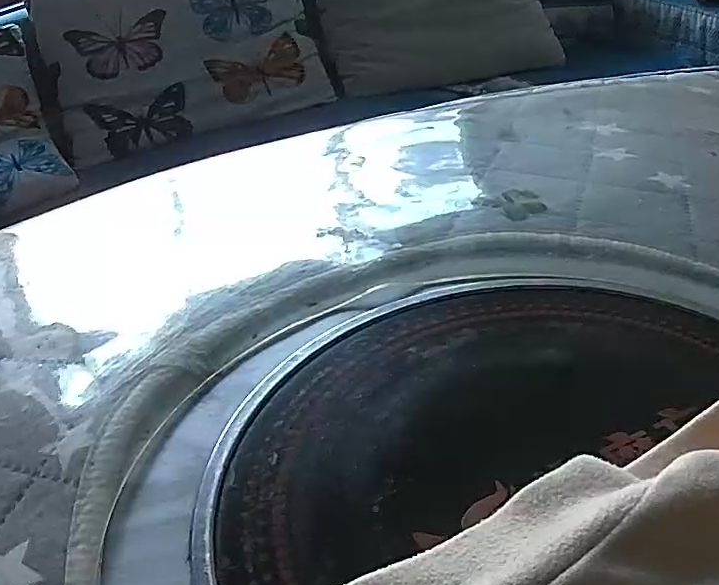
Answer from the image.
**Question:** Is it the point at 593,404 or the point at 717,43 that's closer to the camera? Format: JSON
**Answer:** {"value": "point at 593,404"}

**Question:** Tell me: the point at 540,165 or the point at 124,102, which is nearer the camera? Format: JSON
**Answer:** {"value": "point at 540,165"}

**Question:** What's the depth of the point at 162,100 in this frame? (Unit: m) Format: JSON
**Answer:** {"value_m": 1.57}

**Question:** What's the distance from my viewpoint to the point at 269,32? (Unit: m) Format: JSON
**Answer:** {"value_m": 1.64}

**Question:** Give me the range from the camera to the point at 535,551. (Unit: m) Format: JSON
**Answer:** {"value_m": 0.17}

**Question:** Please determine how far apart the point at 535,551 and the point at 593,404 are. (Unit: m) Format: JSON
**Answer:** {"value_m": 0.09}

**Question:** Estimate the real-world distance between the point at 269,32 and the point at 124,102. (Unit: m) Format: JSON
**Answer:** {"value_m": 0.36}

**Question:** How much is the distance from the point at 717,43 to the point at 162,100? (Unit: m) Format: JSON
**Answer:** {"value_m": 1.35}

